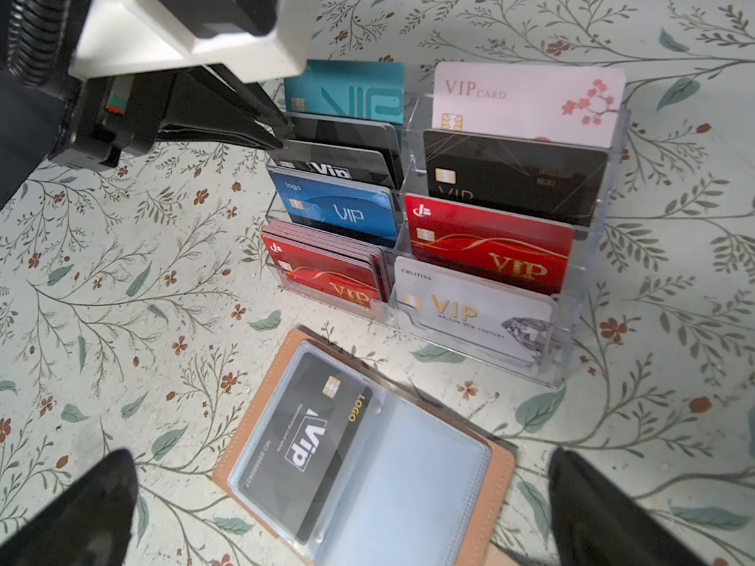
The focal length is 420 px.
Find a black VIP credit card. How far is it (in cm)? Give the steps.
Position in the image: (293, 468)
Edges: (267, 427), (343, 461)
Apparent size = sqrt((343 - 267)**2 + (461 - 427)**2) = 83 px
Real size ~ 5.3 cm
Distance from the camera = focal length * real size / apparent size = 420 * 5.3 / 83 = 26.8 cm
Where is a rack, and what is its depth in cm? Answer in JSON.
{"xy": [388, 313], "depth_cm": 26.6}
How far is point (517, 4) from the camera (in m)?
0.372
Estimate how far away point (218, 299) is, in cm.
34.3
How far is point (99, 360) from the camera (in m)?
0.357
